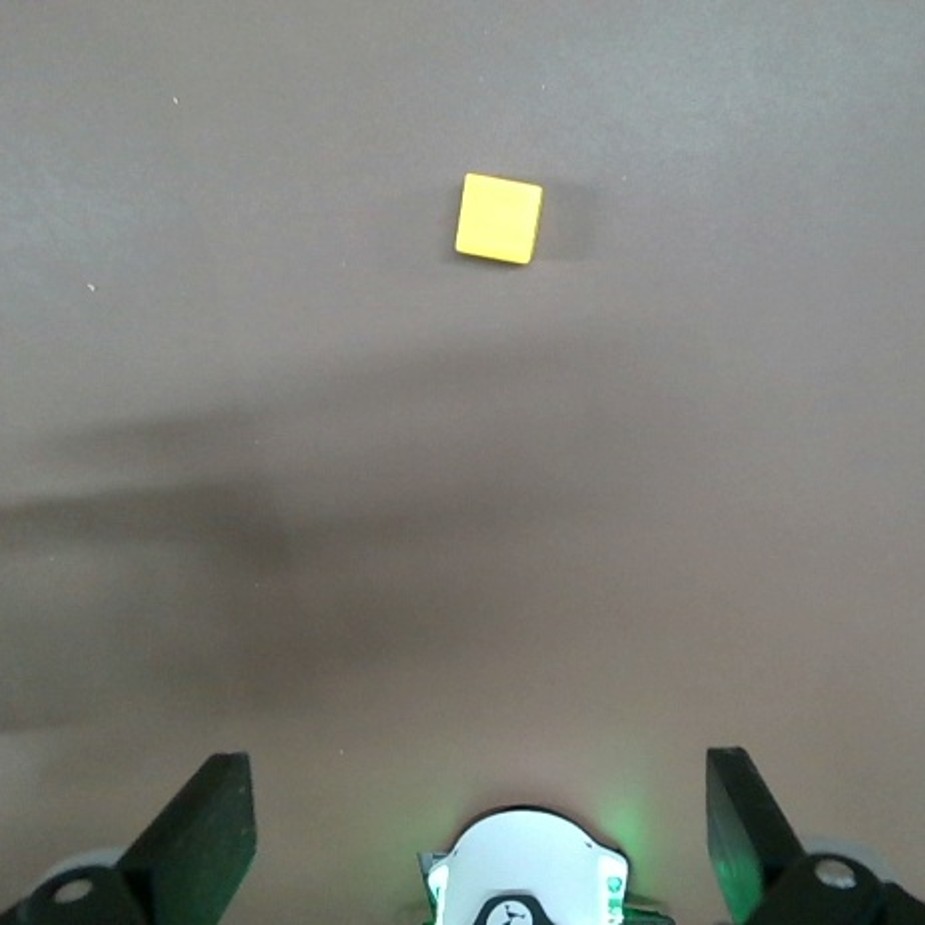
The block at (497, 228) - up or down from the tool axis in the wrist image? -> Direction: up.
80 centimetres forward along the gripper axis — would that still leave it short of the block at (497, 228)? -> Nope.
